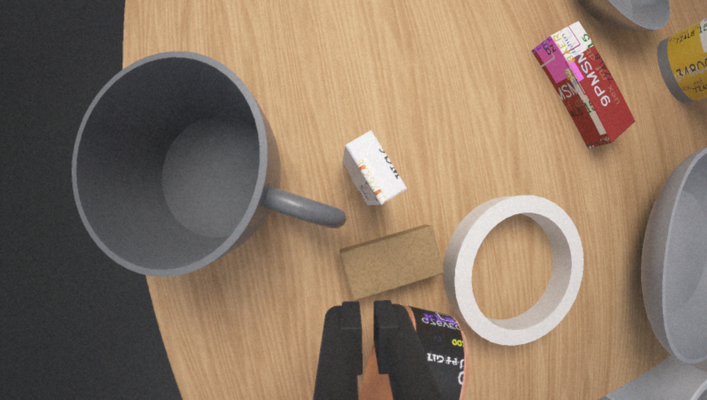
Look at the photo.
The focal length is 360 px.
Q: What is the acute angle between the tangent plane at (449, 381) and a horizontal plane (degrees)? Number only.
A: 28
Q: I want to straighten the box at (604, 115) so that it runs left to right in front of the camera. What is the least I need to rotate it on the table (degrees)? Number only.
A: 58
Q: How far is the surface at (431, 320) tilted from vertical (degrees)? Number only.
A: 14
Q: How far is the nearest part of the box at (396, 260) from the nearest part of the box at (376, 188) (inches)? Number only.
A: 0.9
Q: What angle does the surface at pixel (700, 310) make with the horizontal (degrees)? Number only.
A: 45
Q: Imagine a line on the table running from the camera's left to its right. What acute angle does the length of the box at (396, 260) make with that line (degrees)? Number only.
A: 16
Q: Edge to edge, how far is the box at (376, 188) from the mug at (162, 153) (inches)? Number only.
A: 0.6
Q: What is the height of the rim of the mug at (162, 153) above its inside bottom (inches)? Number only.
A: 3.2
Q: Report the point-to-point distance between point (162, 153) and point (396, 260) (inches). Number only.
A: 6.4
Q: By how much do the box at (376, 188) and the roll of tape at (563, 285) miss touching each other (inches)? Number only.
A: 2.0
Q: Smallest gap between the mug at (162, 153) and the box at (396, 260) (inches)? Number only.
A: 0.8
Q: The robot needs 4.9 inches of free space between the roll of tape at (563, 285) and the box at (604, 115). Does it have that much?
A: no
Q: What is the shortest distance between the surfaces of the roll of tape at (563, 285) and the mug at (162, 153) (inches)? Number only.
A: 2.9
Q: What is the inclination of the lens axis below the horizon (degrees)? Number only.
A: 87
